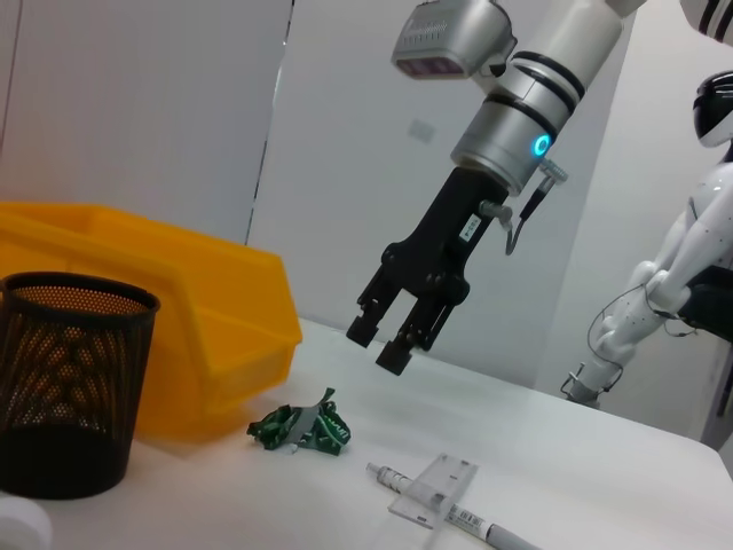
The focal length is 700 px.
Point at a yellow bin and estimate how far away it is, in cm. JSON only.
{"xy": [227, 337], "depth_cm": 56.6}
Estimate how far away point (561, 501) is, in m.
0.52
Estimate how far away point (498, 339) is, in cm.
83.7
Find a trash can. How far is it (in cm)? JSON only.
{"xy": [75, 331], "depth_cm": 35.4}
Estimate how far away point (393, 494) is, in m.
0.47
